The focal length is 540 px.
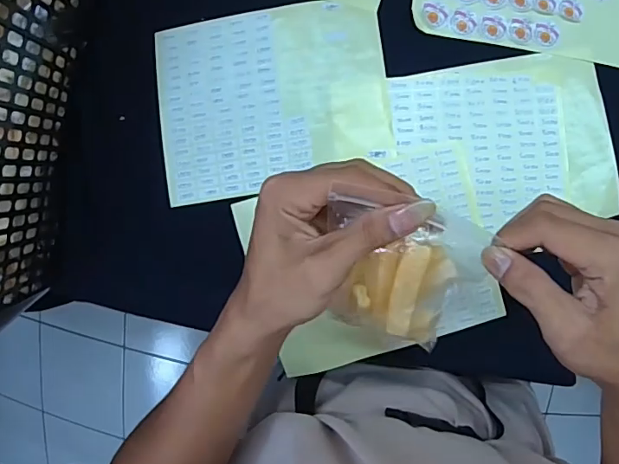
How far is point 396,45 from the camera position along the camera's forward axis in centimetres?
44.6

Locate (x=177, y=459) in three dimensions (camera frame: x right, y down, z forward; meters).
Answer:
(-0.097, 0.156, 0.341)

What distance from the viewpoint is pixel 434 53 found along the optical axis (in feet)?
1.46

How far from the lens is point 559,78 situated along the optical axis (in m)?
0.43

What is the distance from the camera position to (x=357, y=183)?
27.4cm

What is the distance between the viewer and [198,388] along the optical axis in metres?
0.33

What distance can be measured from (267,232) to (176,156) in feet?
0.73

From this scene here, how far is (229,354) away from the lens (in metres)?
0.31

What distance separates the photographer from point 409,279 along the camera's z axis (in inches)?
11.81

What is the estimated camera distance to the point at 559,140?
436mm

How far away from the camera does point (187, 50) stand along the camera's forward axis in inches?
18.44

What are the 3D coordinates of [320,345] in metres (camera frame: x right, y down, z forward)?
(0.008, 0.099, 0.459)

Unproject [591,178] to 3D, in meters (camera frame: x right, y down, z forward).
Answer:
(0.254, -0.047, 0.434)
